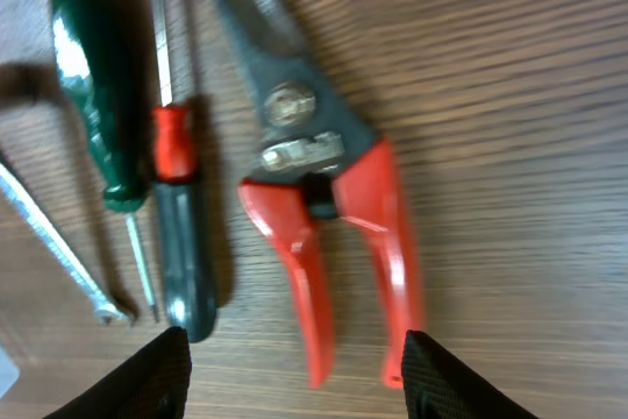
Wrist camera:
Prompt: Compute the depth of the screwdriver near (188, 285) in camera coordinates. Measure in cm. Number only.
Response: 14.5

Prompt: How far do the fingertips need to slide left or right to match up with the screwdriver near (188, 285)? Measure in cm. Number only. Positive means right.
Response: -4.1

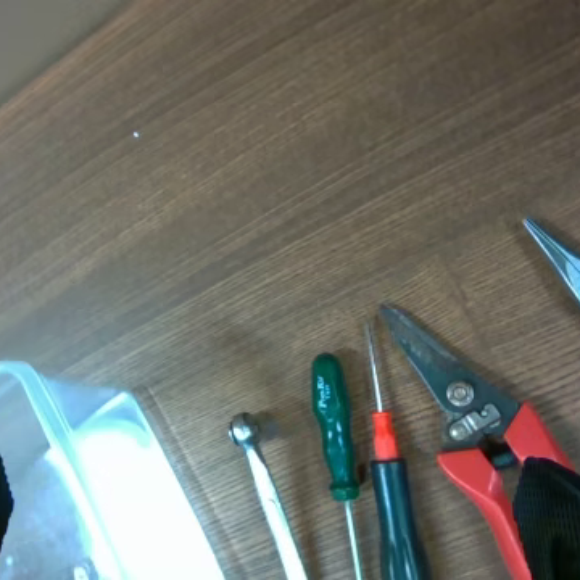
Prompt: Compute the depth of the screwdriver near (332, 408) in camera coordinates. Measure in cm. Number only.
Response: 26.7

Prompt: How far do the fingertips need to slide left or right to match up with the screwdriver near (332, 408)? Measure in cm. Number only. Positive means right.
Response: 3.6

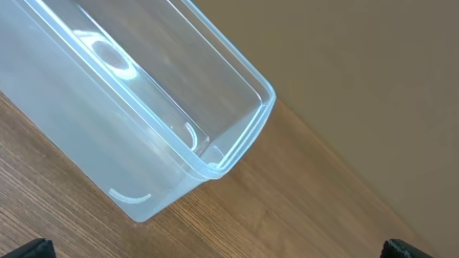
Prompt: Compute the depth of the container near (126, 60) in camera coordinates. Measure in cm. Number only.
Response: 39.1

Prompt: How far do the fingertips need to slide left or right to match up with the container? Measure in cm. Number only. Positive means right.
Response: -10.9

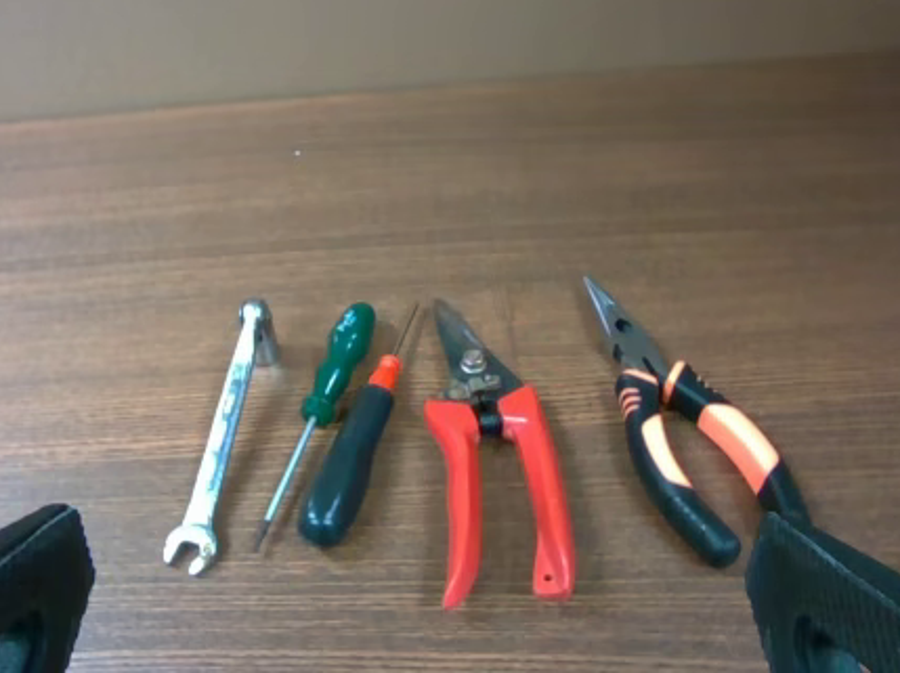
Prompt: Compute the depth of the screwdriver near (336, 493) in camera coordinates. Measure in cm. Number only.
Response: 26.4

Prompt: How far do the fingertips need to slide left or right to match up with the screwdriver near (336, 493)? Measure in cm. Number only. Positive means right.
Response: -3.2

